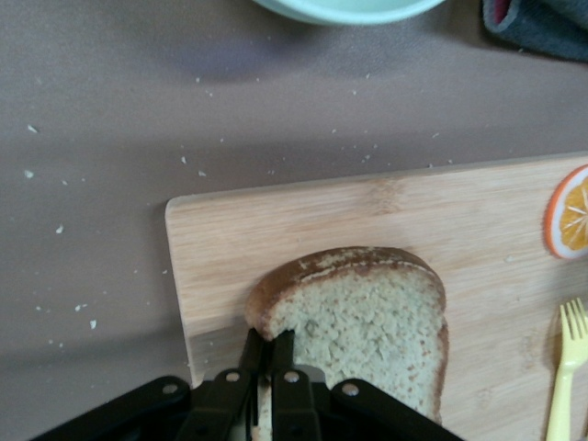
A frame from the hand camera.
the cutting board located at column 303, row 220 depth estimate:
16 cm
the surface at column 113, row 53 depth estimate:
13 cm
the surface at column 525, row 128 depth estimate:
20 cm
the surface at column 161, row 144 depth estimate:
15 cm
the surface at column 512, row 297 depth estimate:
22 cm
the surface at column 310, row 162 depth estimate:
17 cm
